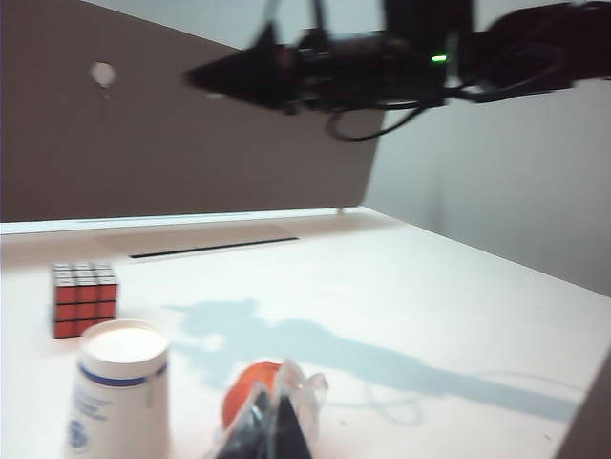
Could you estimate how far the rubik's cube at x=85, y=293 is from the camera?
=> 43.5 cm.
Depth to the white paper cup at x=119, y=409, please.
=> 27.1 cm.
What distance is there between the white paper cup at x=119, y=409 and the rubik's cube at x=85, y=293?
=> 20.2 cm.
